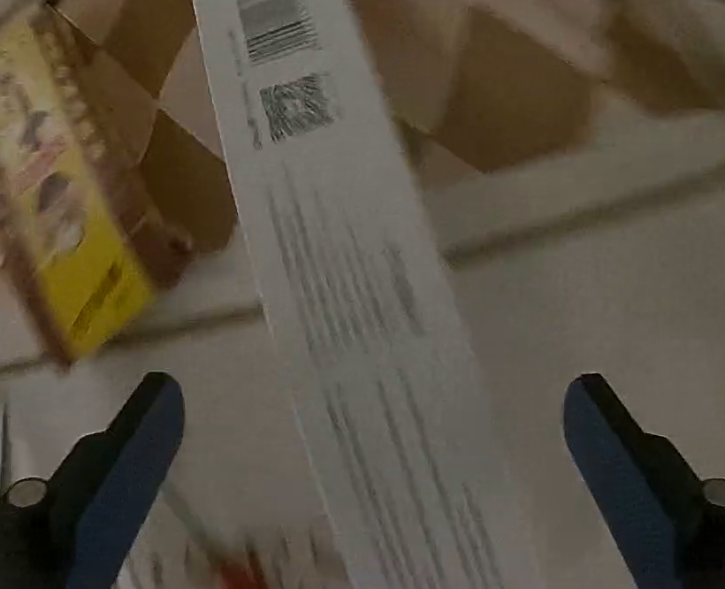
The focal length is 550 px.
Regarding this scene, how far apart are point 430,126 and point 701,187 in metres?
0.083

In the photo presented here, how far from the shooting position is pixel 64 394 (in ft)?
0.514

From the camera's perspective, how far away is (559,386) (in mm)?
138

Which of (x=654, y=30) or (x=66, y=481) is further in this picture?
(x=654, y=30)

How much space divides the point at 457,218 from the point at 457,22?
0.062m

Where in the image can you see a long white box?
(369,296)

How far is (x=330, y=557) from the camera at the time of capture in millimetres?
142

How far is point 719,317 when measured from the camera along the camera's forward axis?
133mm

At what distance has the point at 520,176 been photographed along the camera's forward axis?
0.143m

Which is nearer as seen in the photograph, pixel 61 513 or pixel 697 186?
pixel 61 513

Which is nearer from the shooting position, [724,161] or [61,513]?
[61,513]

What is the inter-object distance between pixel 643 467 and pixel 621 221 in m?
0.084

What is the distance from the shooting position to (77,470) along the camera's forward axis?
7.5 centimetres

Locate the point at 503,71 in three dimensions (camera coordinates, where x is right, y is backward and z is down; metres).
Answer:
(0.041, -0.147, -0.065)

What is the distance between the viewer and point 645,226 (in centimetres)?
13.8

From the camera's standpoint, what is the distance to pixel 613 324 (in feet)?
0.450

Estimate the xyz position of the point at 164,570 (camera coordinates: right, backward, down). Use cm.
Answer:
(-6.1, -14.8, 8.8)

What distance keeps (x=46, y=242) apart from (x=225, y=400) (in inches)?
3.21
